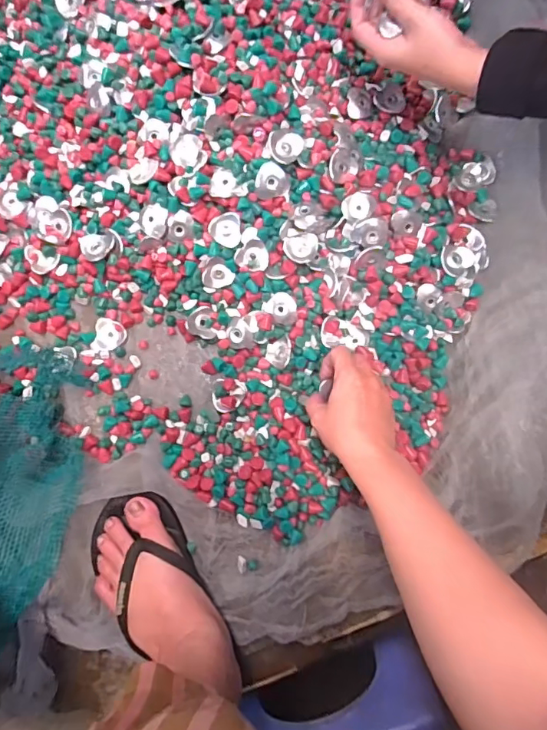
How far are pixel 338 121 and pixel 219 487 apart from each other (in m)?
0.415

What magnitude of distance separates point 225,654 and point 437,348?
37.2 centimetres

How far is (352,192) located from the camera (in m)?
0.521

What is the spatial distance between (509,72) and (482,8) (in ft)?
0.703

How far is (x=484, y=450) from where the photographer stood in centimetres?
48.7

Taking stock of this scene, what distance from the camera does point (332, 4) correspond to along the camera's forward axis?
1.768ft

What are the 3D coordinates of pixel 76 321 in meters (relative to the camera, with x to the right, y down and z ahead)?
(-0.222, -0.050, 0.553)

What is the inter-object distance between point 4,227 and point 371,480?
468 millimetres

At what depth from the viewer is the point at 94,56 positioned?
0.511 meters

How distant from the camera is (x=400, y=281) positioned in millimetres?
535

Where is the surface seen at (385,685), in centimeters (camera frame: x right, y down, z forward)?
(11.7, 33.5, 54.2)

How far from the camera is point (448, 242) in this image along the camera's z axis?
546 millimetres

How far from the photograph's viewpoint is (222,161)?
0.512 m

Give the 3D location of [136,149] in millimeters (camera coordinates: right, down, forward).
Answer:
(-145, -228, 508)

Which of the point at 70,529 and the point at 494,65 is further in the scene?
the point at 70,529

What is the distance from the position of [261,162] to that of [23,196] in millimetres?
268

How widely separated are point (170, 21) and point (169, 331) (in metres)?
0.327

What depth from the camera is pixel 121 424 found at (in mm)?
539

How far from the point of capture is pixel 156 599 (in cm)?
49.1

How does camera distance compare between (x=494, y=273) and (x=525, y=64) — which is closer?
(x=525, y=64)
